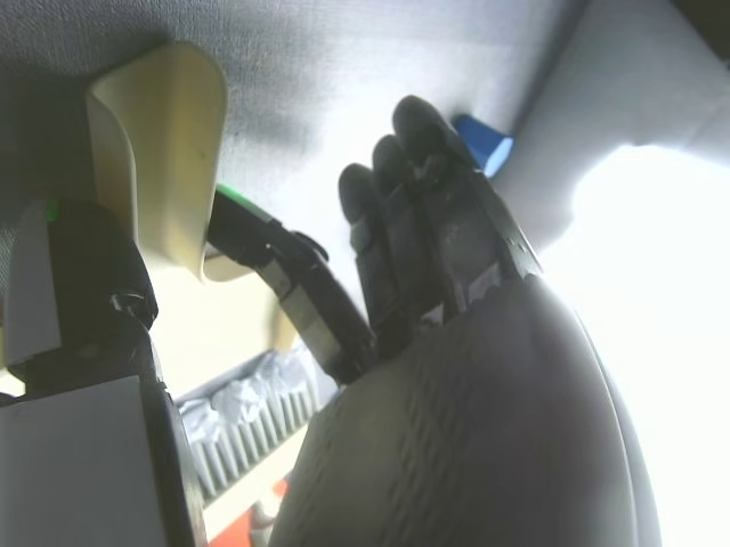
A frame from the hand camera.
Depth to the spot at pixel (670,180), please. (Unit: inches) 12.3
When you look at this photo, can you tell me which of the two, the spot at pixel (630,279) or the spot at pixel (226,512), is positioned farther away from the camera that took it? spot at pixel (630,279)
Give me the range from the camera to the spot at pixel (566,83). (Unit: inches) 13.5
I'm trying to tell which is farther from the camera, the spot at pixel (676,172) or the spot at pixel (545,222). spot at pixel (545,222)
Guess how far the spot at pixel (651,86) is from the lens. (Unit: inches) 11.6
